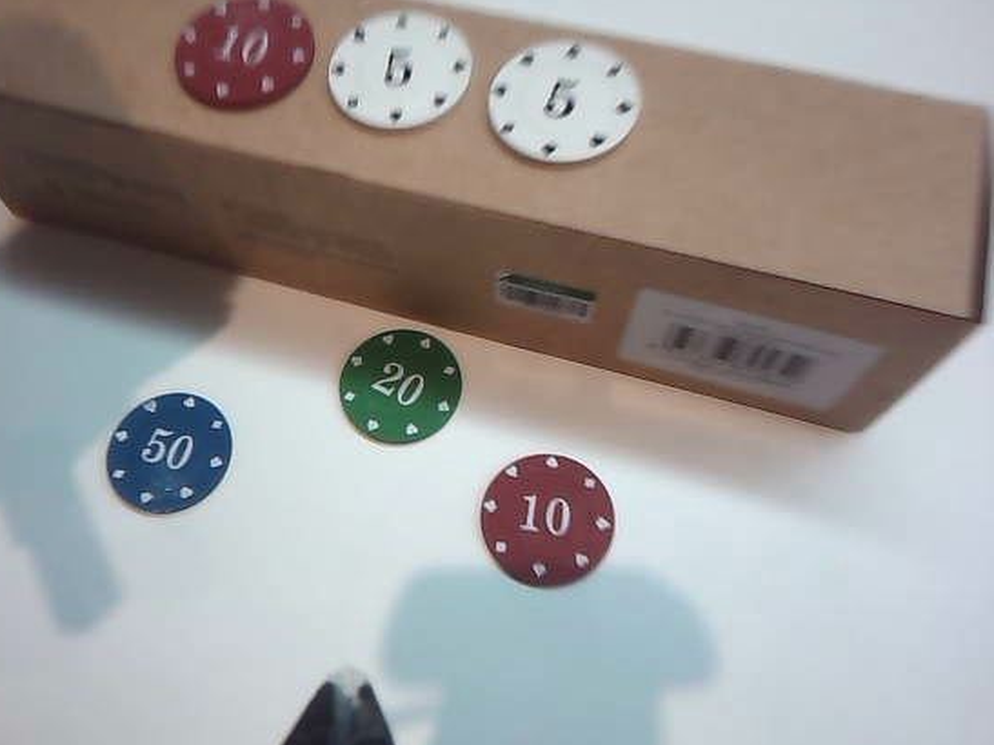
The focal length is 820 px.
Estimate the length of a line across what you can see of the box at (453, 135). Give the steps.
Real span ≈ 9.1 cm
Endpoints: (417, 319), (477, 14)
Span in the image = √((477 - 417)² + (319 - 14)²) = 311 px
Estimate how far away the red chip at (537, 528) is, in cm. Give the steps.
Real span ≈ 3.8 cm
Endpoints: (501, 566), (593, 473)
Span in the image = √((593 - 501)² + (566 - 473)²) = 131 px
Distance from the camera = focal length · real span / span in the image = 820 · 3.8 / 131 = 23.8 cm
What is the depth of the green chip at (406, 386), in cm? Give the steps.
Real span ≈ 3.8 cm
Endpoints: (340, 386), (460, 386)
Span in the image = 460 - 340 = 120 px
Distance from the camera = focal length · real span / span in the image = 820 · 3.8 / 120 = 26.0 cm
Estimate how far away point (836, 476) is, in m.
0.238
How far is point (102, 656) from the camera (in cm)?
23.4
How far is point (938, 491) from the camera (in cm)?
23.4
